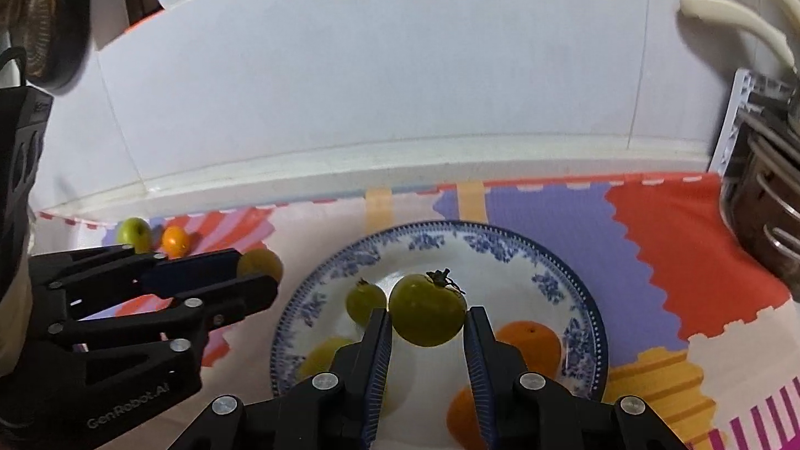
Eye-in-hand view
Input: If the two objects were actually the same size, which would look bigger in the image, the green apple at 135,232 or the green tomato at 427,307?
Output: the green tomato
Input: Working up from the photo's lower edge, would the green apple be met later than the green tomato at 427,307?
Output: yes
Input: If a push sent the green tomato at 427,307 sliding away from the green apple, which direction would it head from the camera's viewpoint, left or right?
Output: right
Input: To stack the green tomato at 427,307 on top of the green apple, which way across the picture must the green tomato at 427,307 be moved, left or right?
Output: left
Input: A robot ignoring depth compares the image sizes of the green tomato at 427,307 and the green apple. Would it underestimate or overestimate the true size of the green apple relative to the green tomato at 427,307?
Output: underestimate
